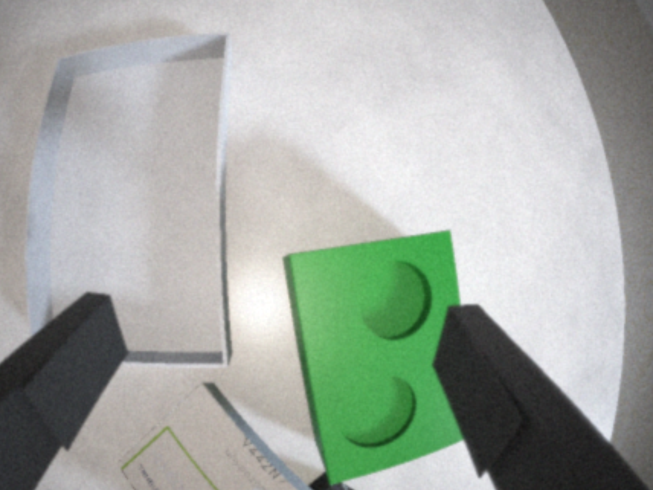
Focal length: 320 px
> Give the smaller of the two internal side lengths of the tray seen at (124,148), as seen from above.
9.4 centimeters
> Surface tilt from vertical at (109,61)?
1°
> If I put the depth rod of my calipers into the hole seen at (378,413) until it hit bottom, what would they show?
0.4 centimeters
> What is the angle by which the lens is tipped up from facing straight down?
12°
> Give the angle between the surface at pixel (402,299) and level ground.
0°
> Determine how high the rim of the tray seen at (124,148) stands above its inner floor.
2.0 centimeters
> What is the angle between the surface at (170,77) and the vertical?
90°
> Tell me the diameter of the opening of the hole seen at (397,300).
2.9 centimeters
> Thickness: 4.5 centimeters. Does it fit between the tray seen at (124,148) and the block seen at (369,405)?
No
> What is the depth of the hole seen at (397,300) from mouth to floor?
0.7 centimeters
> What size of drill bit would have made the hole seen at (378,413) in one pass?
3.2 centimeters
